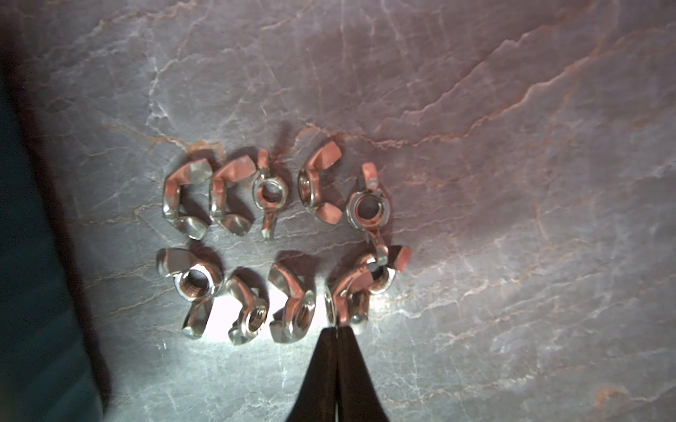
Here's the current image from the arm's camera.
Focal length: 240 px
### How much do the fingers need to go left or right to get in line with the shiny wing nut at (287, 328) in inches? Count right as positive.
-0.8

### Robot, how far forward along the tool axis is the shiny wing nut at (287, 328) from your fingertips in inches?
0.4

